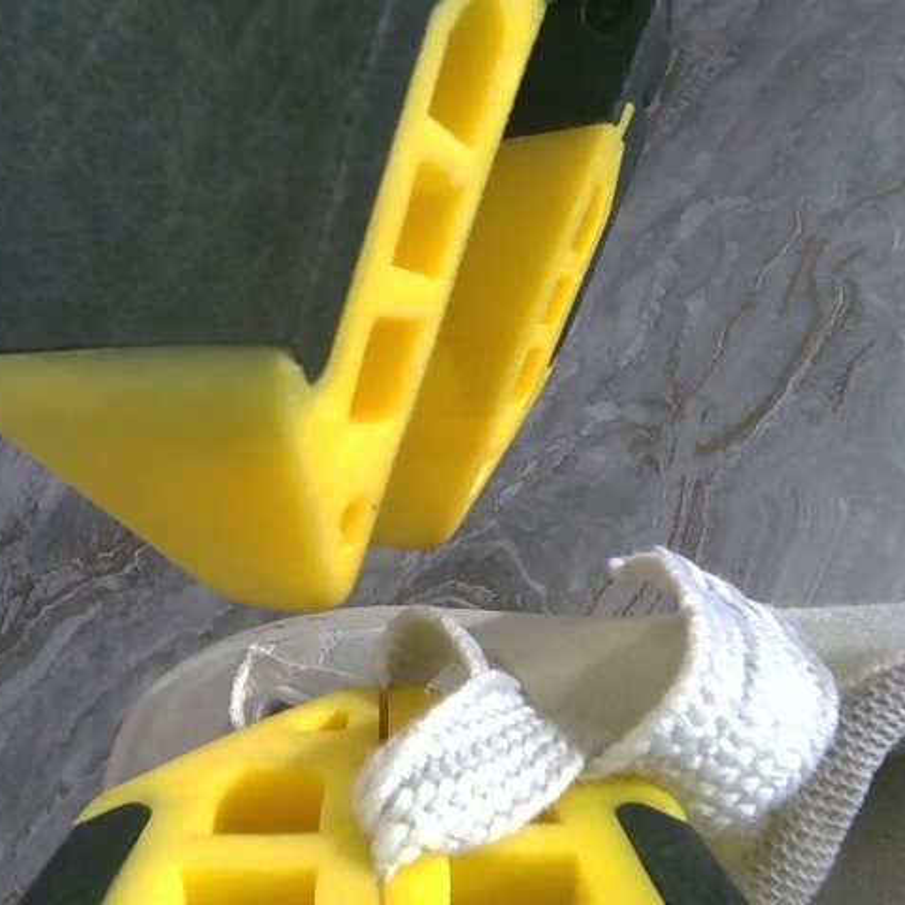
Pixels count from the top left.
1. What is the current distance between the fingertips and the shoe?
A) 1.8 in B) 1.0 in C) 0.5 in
A) 1.8 in
